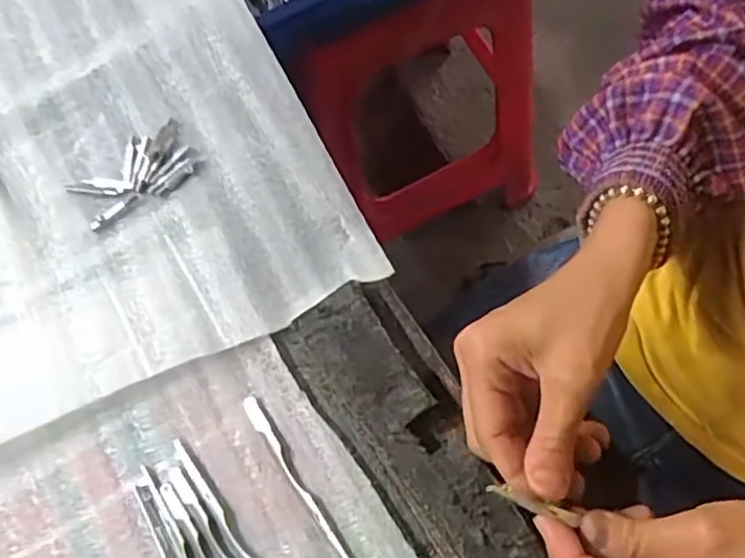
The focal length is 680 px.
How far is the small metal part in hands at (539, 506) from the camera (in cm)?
29.5
